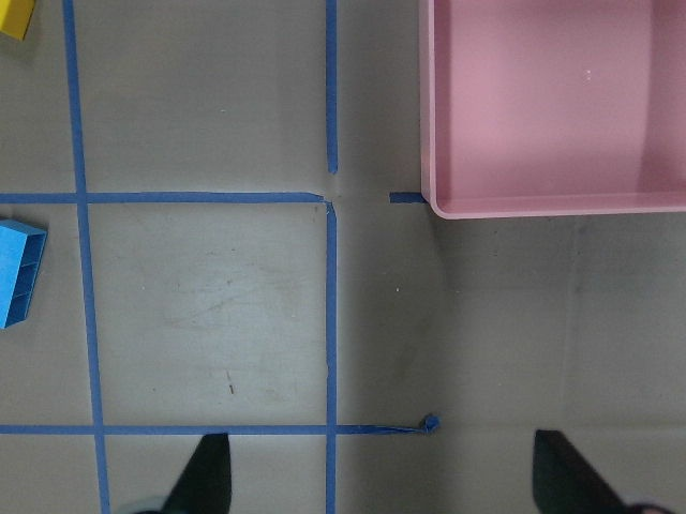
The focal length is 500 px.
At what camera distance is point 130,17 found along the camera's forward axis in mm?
454

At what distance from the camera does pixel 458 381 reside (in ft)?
1.669

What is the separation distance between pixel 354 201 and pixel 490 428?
10.81 inches

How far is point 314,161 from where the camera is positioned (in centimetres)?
47.4

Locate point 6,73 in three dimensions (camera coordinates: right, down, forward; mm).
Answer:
(-316, -173, 461)

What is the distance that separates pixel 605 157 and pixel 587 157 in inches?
0.65

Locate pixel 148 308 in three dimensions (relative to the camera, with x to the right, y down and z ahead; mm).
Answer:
(-197, 50, 495)

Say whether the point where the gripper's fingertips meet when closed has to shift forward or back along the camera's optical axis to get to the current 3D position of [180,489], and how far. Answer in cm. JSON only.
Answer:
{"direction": "back", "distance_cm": 4.6}

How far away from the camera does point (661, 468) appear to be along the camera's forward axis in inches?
20.66

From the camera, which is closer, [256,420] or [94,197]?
[94,197]

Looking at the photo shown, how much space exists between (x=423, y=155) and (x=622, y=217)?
0.690 feet

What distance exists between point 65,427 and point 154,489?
0.113m

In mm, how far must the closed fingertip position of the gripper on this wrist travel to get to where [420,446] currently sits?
390

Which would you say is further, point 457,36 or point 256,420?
point 256,420

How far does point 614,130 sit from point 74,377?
584mm

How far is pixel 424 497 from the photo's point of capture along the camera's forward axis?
52.8cm

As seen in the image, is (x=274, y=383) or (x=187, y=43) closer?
(x=187, y=43)

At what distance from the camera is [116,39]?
45.7cm

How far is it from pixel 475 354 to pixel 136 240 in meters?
0.355

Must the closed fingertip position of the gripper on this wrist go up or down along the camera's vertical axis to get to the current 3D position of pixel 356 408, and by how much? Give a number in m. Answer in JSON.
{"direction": "down", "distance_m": 0.097}

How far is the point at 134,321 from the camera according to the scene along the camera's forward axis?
0.497 m

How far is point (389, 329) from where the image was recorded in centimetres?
50.0

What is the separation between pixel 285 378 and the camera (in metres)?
0.507

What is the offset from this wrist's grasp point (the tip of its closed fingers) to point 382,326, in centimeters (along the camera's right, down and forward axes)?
(2.4, 1.0, 33.9)

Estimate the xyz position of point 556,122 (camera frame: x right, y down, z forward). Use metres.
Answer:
(0.198, -0.128, 0.467)
